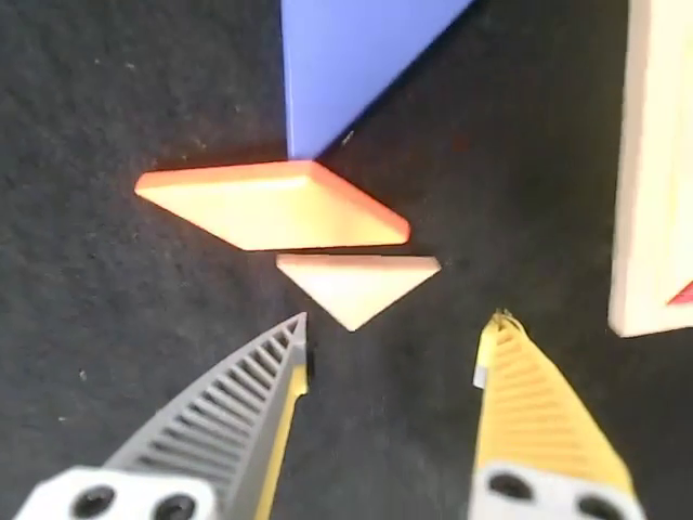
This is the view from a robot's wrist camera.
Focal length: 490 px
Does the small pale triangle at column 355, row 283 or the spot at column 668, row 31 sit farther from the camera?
small pale triangle at column 355, row 283
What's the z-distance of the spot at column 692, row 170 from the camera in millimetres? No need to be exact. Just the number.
138
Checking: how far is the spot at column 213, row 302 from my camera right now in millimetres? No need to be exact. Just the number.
161
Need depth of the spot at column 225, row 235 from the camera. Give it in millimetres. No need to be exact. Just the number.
146
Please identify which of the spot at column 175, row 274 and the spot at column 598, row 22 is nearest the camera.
spot at column 598, row 22
